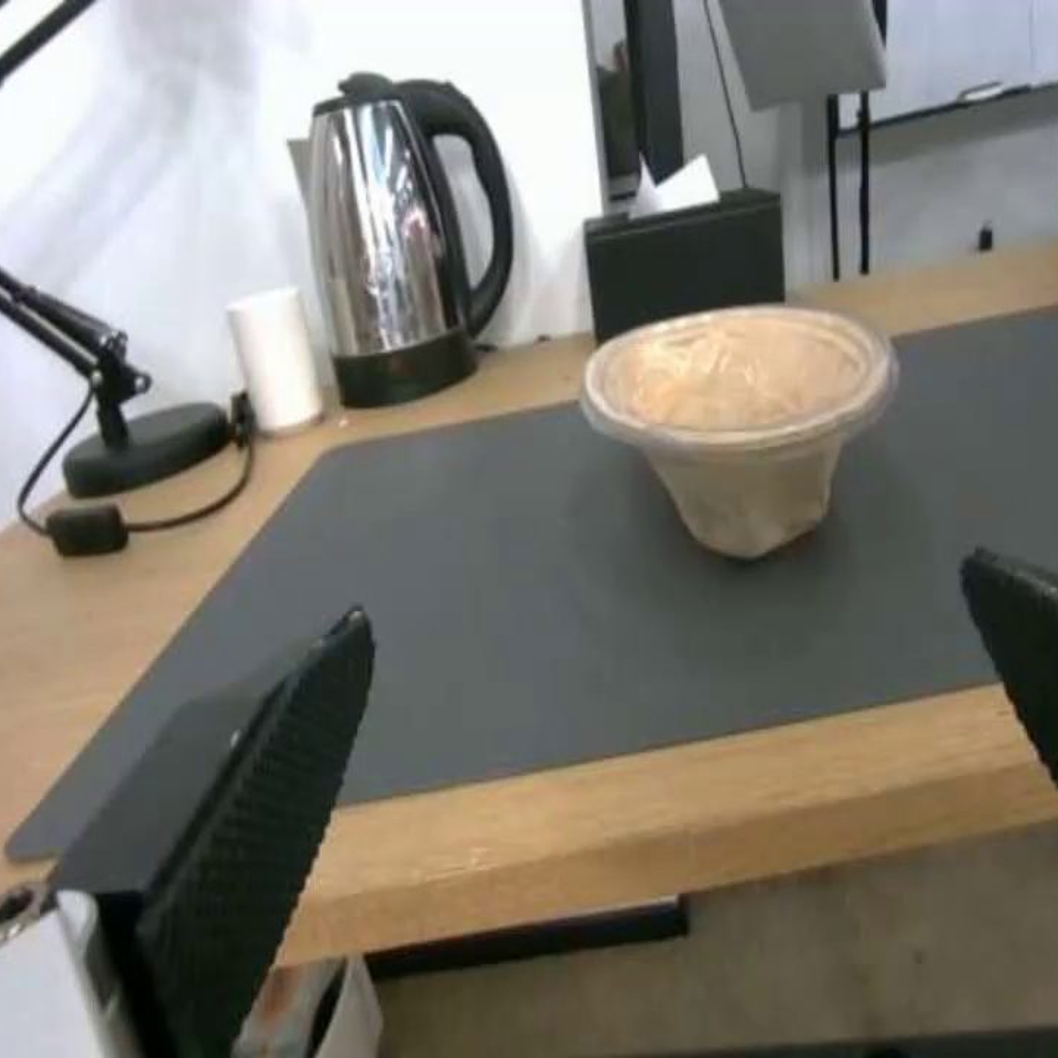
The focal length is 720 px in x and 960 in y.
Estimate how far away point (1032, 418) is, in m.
0.43
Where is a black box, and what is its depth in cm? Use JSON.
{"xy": [714, 254], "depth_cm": 72.0}
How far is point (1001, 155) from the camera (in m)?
2.74
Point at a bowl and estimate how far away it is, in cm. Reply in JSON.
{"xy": [744, 401], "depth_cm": 44.0}
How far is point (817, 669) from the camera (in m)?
0.28
